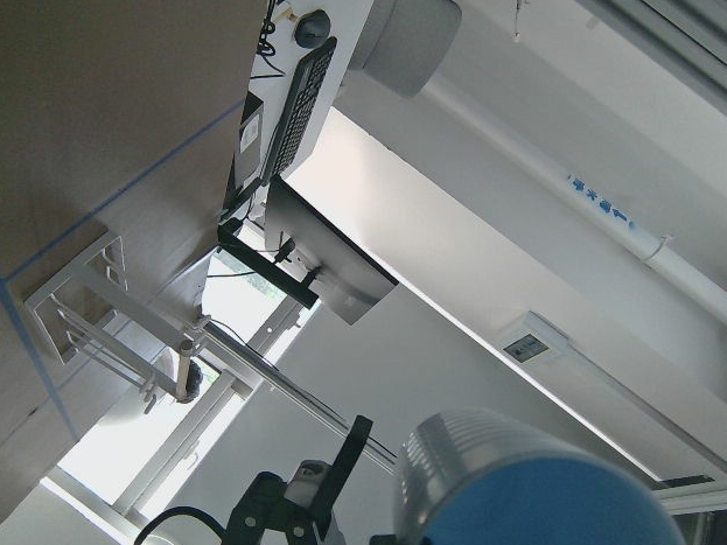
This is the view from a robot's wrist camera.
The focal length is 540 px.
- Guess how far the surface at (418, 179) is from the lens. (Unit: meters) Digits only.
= 2.400
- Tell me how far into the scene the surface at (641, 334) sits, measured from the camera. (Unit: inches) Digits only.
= 93.2
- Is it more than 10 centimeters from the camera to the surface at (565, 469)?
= yes
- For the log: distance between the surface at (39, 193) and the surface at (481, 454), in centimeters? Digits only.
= 47.7
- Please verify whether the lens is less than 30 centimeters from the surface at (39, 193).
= no
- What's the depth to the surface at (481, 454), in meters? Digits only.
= 0.190
